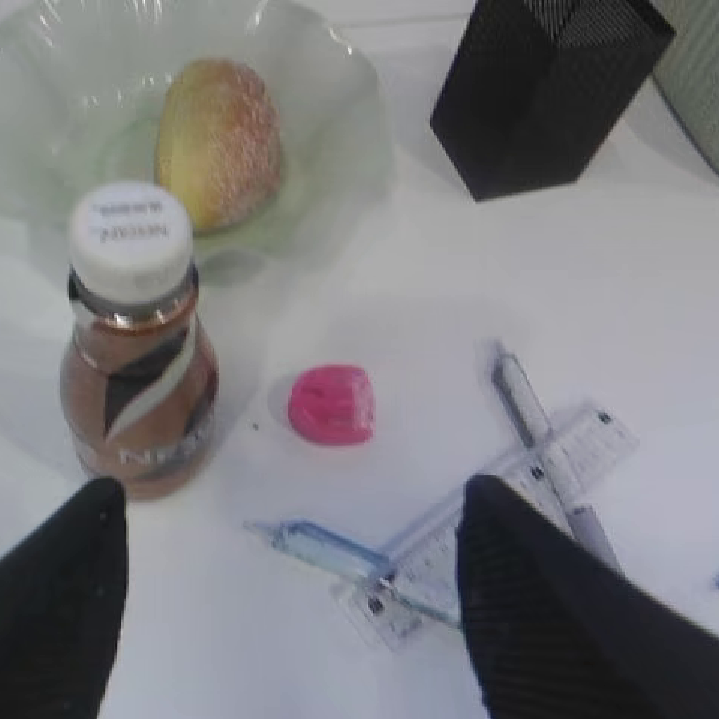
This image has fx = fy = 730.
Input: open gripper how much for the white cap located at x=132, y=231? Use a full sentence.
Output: The width across the white cap located at x=132, y=231 works out to 1.2 in.
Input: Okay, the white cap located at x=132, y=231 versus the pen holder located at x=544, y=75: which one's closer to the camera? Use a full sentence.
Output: Comparing the white cap located at x=132, y=231 and the pen holder located at x=544, y=75, the smaller distance from the camera belongs to the white cap.
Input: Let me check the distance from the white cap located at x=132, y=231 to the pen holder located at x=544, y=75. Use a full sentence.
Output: The white cap located at x=132, y=231 and the pen holder located at x=544, y=75 are 10.3 in apart.
